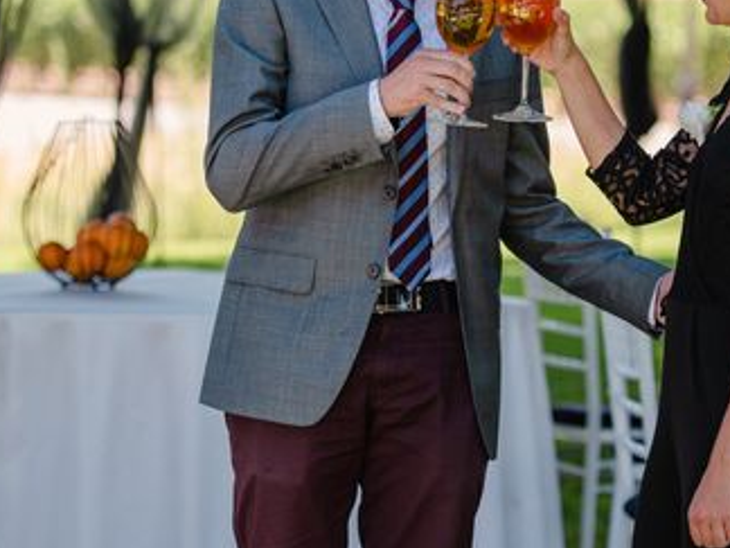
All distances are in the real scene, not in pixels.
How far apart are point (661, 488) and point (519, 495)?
211 centimetres

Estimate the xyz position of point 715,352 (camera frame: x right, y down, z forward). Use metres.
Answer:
(0.48, 0.11, 3.31)

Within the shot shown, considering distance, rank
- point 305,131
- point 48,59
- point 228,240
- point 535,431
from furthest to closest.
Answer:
point 48,59 > point 228,240 > point 535,431 > point 305,131

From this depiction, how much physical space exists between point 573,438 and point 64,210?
206 cm

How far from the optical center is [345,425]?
3.48 m

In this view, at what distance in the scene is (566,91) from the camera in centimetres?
345

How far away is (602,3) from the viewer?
23.1 meters

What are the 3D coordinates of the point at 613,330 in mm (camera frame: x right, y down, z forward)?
(571, 130, 5499)

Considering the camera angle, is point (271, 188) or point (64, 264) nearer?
point (271, 188)

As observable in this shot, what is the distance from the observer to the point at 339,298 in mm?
3446

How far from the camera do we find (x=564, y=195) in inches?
694

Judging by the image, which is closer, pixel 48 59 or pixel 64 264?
pixel 64 264

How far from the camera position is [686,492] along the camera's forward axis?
3.34 meters

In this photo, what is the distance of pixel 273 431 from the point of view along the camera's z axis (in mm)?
3503

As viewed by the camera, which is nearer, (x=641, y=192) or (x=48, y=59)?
(x=641, y=192)

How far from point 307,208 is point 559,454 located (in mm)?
5265

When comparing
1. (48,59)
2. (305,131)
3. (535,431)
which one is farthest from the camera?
(48,59)

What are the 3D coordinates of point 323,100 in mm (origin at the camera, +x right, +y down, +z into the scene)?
(-59, -244, 3374)

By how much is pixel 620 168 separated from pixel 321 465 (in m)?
0.63

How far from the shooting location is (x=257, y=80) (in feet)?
11.2

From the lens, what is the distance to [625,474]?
18.6 feet

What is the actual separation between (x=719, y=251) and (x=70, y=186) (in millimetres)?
5059

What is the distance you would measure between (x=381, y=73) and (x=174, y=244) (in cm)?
1200
